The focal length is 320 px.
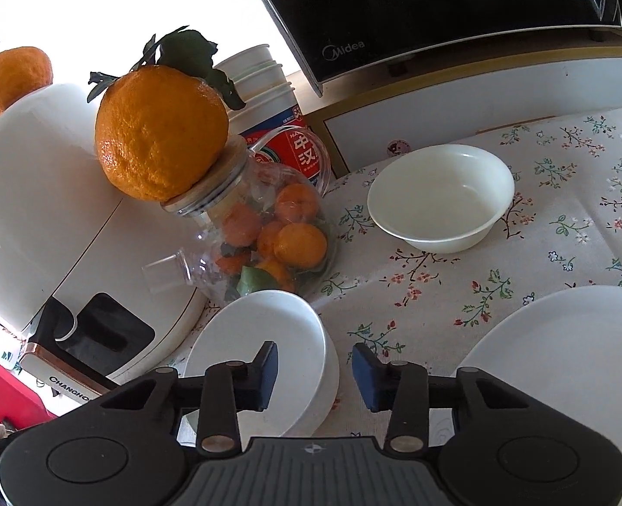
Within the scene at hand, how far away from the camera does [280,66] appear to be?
11.69 inches

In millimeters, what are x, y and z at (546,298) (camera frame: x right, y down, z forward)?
(121, 21, 132)

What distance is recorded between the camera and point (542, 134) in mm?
271

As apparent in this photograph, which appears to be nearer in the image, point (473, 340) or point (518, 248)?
point (473, 340)

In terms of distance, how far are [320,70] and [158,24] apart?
0.324 metres

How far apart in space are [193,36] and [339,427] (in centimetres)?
28.5

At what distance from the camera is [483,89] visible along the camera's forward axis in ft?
0.984

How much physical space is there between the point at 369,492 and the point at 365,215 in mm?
278

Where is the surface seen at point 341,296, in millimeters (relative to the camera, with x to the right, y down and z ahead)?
(24, 34, 254)

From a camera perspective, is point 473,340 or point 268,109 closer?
point 473,340

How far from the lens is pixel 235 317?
0.673ft

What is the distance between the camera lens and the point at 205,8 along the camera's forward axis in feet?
1.156

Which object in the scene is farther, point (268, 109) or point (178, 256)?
point (268, 109)

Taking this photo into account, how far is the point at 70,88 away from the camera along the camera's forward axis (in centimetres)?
22.6

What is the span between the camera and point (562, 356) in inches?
4.90

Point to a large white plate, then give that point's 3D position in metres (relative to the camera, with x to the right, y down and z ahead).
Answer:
(571, 357), at (0.138, 0.053, 0.122)

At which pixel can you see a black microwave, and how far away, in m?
[441, 10], 0.216 m

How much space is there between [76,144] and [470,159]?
0.343 m

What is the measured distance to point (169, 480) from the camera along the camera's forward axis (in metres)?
0.041
